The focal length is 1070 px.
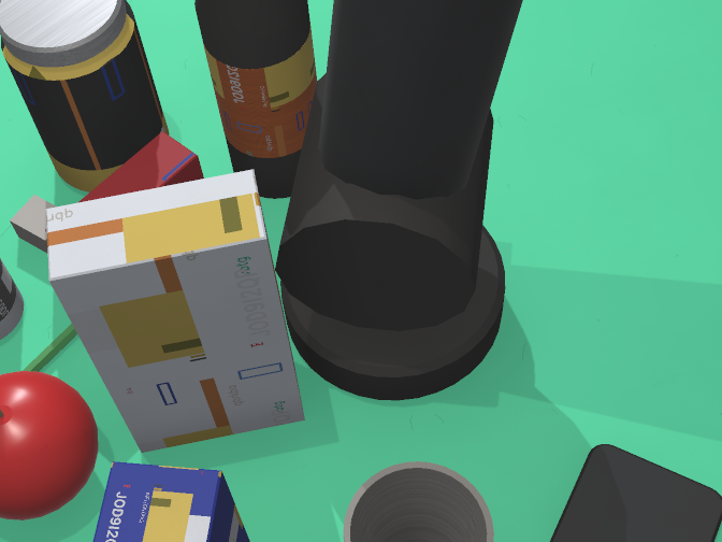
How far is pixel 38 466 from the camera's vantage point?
1.687 ft

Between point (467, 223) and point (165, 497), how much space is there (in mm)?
194

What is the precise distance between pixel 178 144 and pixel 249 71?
0.215ft

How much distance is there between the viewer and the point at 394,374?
562 millimetres

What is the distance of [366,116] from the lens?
43.7 centimetres

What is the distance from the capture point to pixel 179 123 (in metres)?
0.707

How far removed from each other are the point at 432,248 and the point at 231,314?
0.311ft

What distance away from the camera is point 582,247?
63.8cm

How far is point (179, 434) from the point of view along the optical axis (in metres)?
0.570

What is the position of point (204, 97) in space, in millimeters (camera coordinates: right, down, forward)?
(-105, -117, 719)

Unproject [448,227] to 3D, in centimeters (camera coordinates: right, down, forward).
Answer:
(3.9, -1.9, 47.9)

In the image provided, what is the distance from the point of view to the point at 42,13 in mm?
586

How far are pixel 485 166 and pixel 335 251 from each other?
0.092 metres

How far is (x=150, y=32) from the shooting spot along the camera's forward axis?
75.5 centimetres

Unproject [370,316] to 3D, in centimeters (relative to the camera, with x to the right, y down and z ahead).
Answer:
(0.5, 2.3, 53.4)

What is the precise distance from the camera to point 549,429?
1.889ft

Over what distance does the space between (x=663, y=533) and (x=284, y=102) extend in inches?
11.87

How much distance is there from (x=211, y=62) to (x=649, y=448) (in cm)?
31.3
